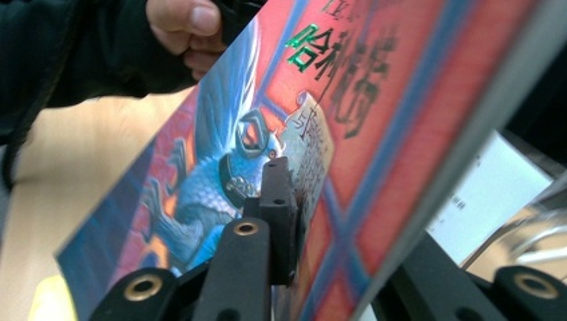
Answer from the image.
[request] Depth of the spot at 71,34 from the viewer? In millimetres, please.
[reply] That's 226 millimetres.
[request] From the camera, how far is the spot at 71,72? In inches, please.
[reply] I'd say 9.6 inches.
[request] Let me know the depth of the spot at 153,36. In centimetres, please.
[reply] Roughly 21.0 centimetres.
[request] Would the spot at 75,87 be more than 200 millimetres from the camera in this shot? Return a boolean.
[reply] True
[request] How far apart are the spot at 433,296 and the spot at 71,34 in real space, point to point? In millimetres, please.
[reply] Straight line: 288 millimetres.
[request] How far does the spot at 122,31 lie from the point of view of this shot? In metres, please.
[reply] Approximately 0.217 metres.
